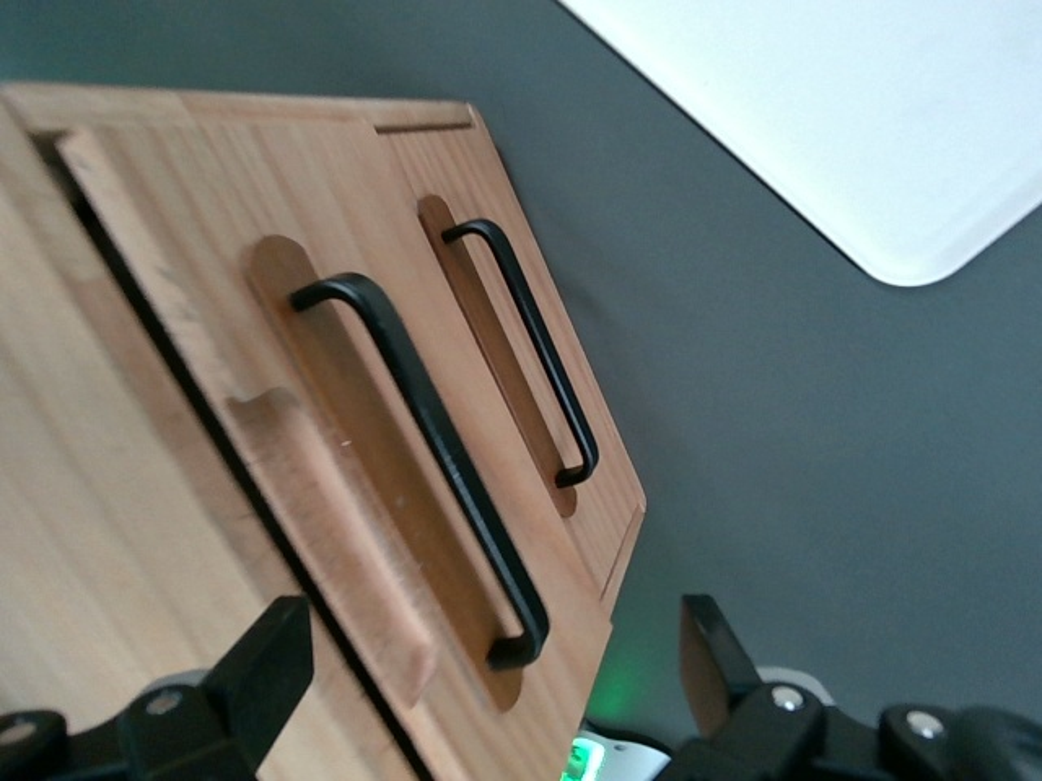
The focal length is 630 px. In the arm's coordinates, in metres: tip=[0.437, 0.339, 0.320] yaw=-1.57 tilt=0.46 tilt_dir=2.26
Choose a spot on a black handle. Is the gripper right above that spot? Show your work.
Black handle: pixel (352, 288)
Spot straight below the gripper: (687, 283)
Error right in the picture ~ -0.075 m
Error up in the picture ~ 0.059 m
Picture right, in the arm's axes = (cos(yaw), sin(yaw)) = (cos(-1.57), sin(-1.57)) = (0.001, -1.000)
Picture up, in the arm's axes = (-sin(yaw), cos(yaw)) = (1.000, 0.001)
Move = error right * picture right + error up * picture up = -0.075 * (0.001, -1.000) + 0.059 * (1.000, 0.001) = (0.059, 0.075) m
Target = tip + move = (0.437, 0.339) + (0.059, 0.075) = (0.496, 0.414) m
Distance to move = sqrt(0.059**2 + 0.075**2) = 0.095 m
Lined up (within 0.02 m)? 0.095 >= 0.02, so no
